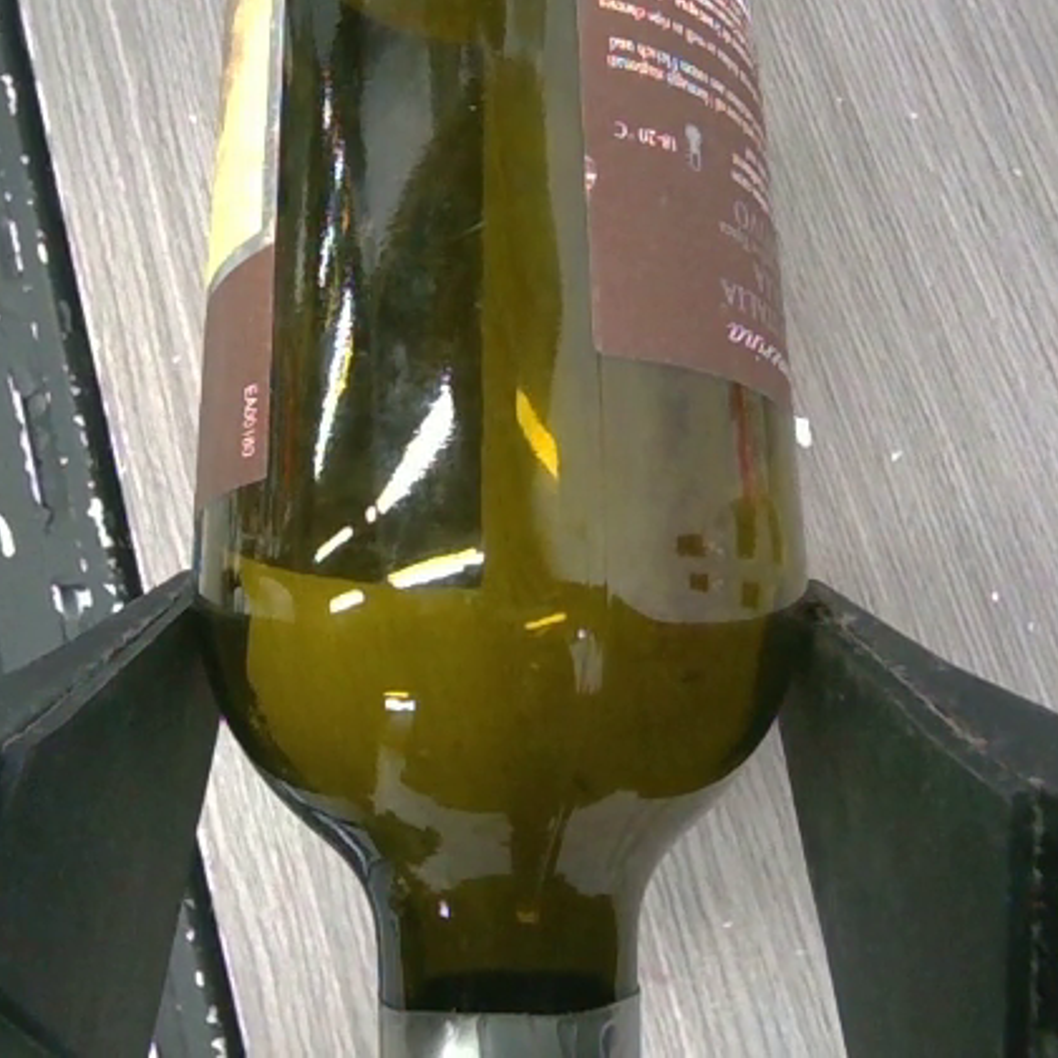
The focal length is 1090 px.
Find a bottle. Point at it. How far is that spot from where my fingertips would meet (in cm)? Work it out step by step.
Where the fingertips would meet: pixel (496, 599), depth: about 14.9 cm
Bottle: pixel (497, 565), depth: about 10.4 cm
Forward = object depth - fingertip depth = 10.4 - 14.9 = -4.5 cm
Right of the fingertips: about 0.1 cm
Down from the fingertips: about -0.9 cm
Straight-line distance = sqrt(forward^2 + right^2 + down^2) = sqrt((-4.5)^2 + 0.1^2 + (-0.9)^2) = 4.6 cm
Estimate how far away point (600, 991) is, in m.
0.113
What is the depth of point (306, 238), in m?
0.114
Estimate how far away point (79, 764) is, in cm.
9.6
